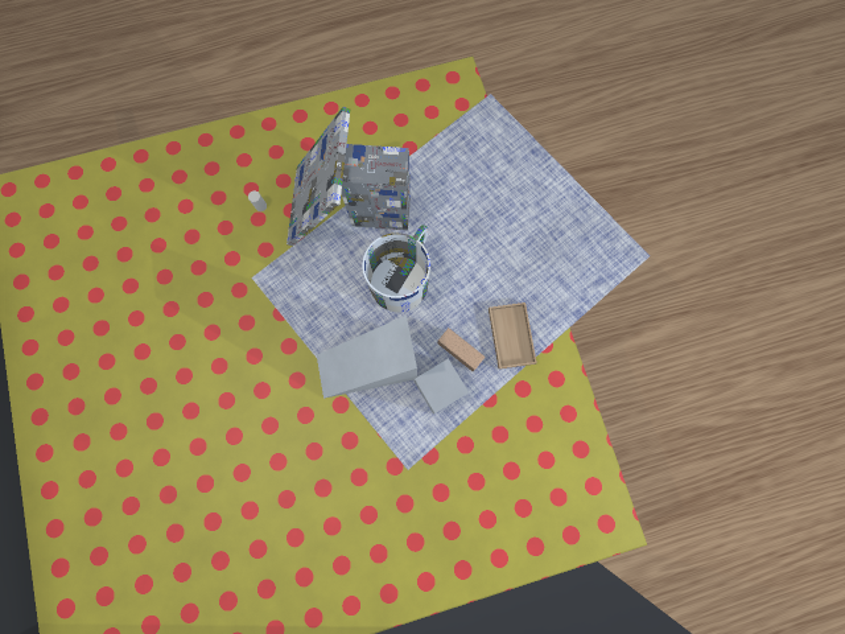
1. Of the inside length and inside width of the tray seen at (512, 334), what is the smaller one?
0.044 m
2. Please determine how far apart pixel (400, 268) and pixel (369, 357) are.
0.153 m
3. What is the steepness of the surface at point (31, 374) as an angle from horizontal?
0 degrees
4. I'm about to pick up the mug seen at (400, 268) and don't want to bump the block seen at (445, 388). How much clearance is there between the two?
0.083 m
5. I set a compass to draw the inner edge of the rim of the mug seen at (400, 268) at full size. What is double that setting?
0.076 m
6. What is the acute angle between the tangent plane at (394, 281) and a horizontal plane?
0 degrees
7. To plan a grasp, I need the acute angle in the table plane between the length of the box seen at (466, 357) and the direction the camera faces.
54 degrees
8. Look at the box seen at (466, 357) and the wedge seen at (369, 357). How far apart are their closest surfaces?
0.035 m
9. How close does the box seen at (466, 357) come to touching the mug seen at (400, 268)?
0.051 m
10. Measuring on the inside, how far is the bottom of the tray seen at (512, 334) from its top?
0.009 m
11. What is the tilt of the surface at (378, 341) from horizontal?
48 degrees
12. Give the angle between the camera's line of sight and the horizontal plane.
78 degrees
